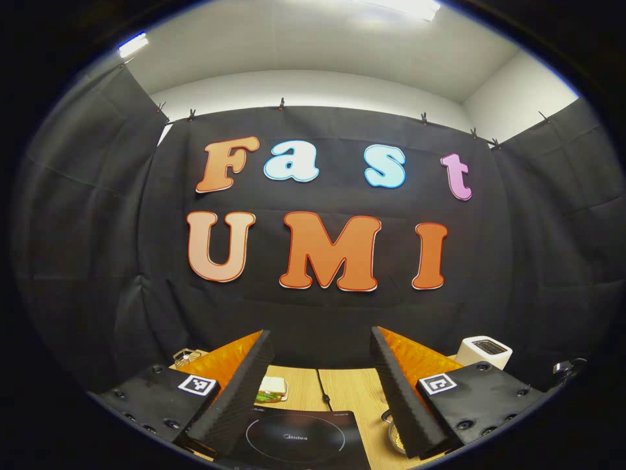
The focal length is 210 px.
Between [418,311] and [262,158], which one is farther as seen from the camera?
[262,158]

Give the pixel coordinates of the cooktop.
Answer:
(291, 437)

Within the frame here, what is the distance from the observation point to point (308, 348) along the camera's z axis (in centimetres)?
67.2

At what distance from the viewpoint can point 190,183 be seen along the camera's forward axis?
0.82 metres

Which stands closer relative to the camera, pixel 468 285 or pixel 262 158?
pixel 468 285

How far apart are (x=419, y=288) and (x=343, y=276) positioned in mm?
291

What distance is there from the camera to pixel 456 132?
0.89 m

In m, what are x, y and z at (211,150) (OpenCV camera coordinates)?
(-0.503, -0.477, 0.872)

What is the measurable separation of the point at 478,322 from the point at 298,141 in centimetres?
118.5

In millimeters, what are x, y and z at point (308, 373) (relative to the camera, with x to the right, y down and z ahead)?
(-17, 577, 609)

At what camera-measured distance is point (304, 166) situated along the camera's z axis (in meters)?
0.81

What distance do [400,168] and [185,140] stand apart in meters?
1.14

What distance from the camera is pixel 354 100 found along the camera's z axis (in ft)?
4.16

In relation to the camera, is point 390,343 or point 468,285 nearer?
point 390,343

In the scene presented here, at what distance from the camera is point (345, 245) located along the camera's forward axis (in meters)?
0.72

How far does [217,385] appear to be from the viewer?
60 millimetres

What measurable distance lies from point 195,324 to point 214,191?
2.133 ft

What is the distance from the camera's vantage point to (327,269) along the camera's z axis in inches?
27.92
